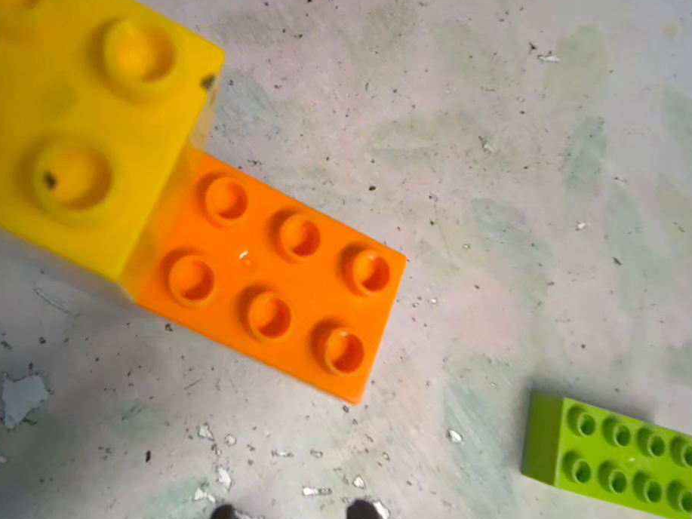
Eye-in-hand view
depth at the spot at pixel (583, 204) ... 24.8 cm
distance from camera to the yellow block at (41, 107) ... 5.6 cm
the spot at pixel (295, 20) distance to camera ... 21.2 cm
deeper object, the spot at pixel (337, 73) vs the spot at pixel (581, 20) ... the spot at pixel (581, 20)
